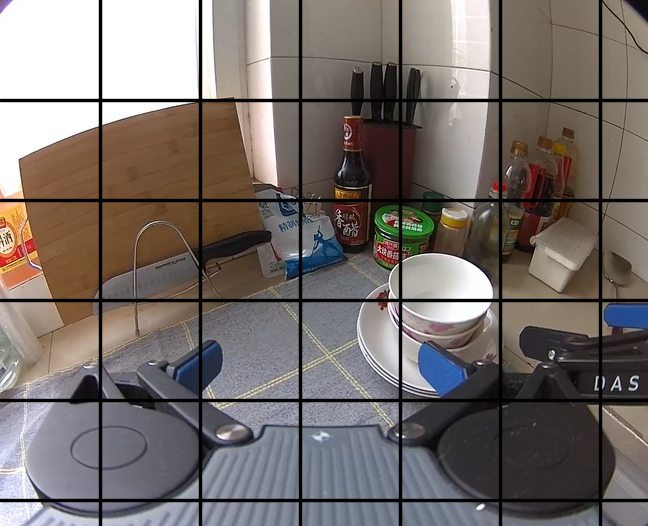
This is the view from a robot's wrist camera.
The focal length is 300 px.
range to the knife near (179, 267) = 40.5 cm
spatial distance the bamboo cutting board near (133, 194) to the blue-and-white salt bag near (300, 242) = 27.5 cm
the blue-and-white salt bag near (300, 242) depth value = 49.4 cm
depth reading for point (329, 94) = 50.1 cm
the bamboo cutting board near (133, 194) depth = 35.7 cm
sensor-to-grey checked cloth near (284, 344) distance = 38.0 cm
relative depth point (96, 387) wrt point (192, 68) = -41.4 cm
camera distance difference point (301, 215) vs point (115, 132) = 19.6 cm
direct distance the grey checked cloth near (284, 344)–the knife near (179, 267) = 18.9 cm
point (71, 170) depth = 29.3 cm
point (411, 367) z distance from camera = 32.0 cm
